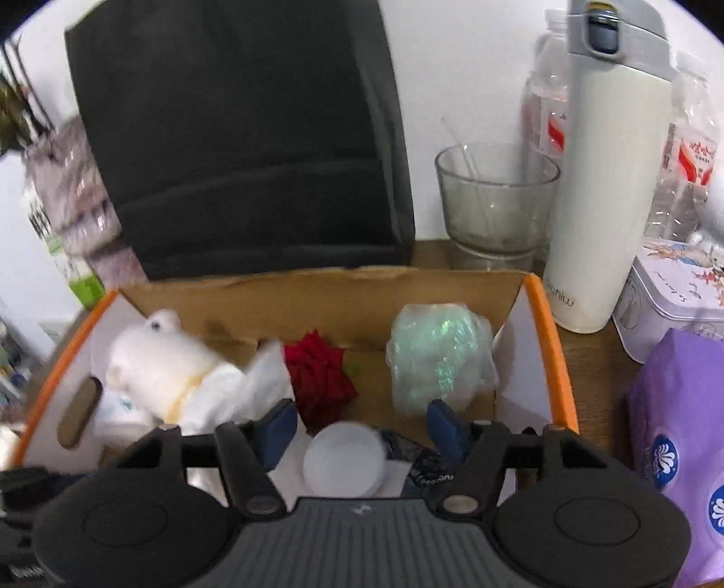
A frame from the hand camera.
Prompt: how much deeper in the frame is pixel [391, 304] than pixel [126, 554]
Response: about 16.2 centimeters

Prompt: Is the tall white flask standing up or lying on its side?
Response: The white flask is standing upright.

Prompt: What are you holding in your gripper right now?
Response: Nothing appears to be held; the gripper's fingers are apart with no object gripped between them.

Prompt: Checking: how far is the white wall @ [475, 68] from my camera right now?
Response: about 20.4 centimeters

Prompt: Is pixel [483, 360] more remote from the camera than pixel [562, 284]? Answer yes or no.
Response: no

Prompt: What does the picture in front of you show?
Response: A cardboard box with orange edges holds a white plush toy, a red fabric flower and other small items, with a black bag, a glass, bottles and a purple package around it on a wooden surface against a white wall.

